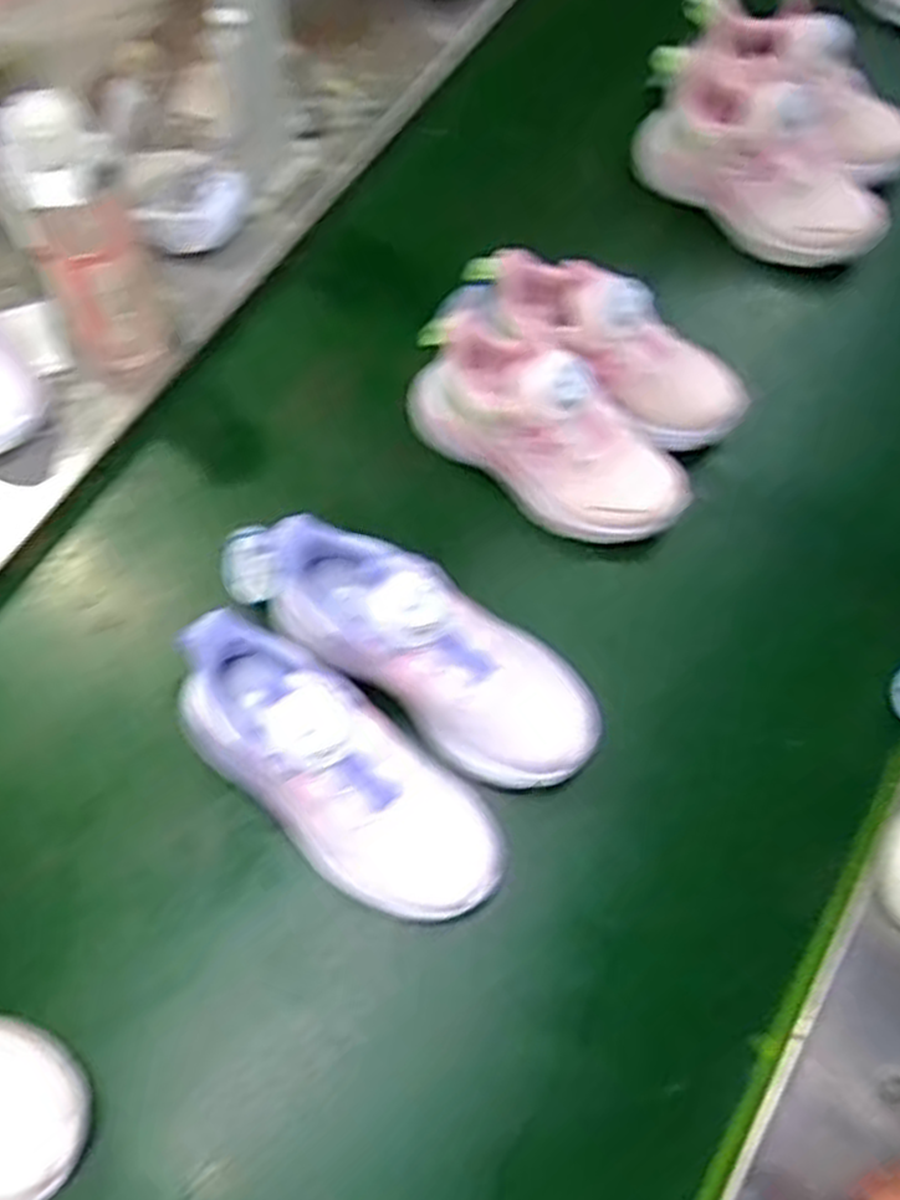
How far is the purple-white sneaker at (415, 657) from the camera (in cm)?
57.9
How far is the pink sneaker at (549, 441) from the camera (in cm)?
63.8
